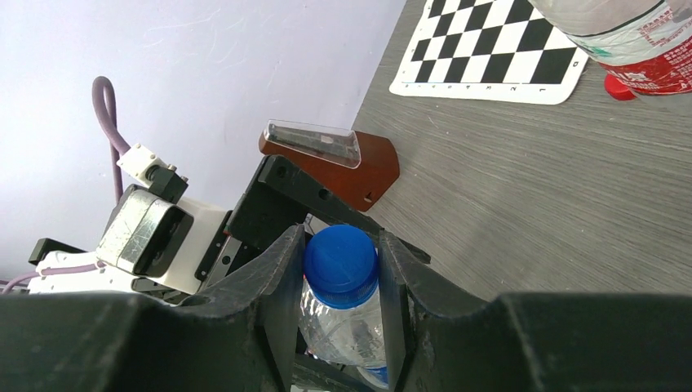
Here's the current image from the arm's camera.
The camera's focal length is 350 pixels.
Would moving the gripper rightward in the image take it from the bottle located at (632, 34) toward the blue cap located at (339, 260)?
(1) yes (2) no
-> (2)
If you rotated the image a half turn, which side of the bottle located at (632, 34) would the blue cap located at (339, 260) be on, right or left?
(1) left (2) right
-> (2)
If detections are sorted by top-left-origin y in ascending order, which comes first, the bottle located at (632, 34) or the blue cap located at (339, 260)?
(1) the bottle (2) the blue cap
-> (1)
